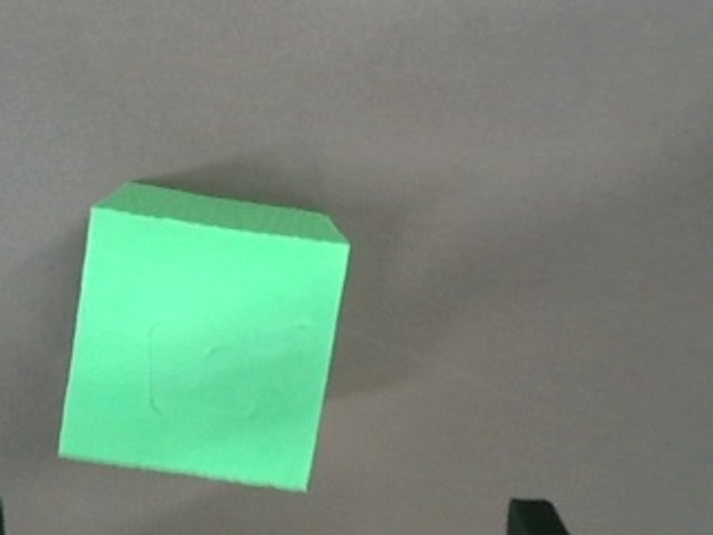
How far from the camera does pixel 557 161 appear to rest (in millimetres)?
260

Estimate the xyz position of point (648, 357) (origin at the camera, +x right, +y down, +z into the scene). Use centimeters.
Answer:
(9.2, 2.8, 27.6)

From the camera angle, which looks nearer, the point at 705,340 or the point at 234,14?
the point at 234,14

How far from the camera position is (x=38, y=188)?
0.243 meters

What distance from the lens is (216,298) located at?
19.5 cm

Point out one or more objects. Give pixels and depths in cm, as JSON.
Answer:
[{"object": "green block", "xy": [203, 335], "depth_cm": 19.6}]

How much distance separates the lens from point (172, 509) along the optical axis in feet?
0.876

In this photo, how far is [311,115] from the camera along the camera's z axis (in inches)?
9.80

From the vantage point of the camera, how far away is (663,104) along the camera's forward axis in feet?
0.856

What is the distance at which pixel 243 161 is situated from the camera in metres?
0.249

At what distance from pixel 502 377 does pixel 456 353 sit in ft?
0.056

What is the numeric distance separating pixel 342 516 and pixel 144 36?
0.159 meters

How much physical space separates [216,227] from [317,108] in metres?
0.071

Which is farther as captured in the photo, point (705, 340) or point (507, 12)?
point (705, 340)

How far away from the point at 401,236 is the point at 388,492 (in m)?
0.082

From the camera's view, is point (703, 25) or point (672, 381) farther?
point (672, 381)

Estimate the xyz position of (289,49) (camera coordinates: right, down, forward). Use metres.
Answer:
(-0.020, -0.063, 0.244)

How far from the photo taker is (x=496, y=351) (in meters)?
0.270
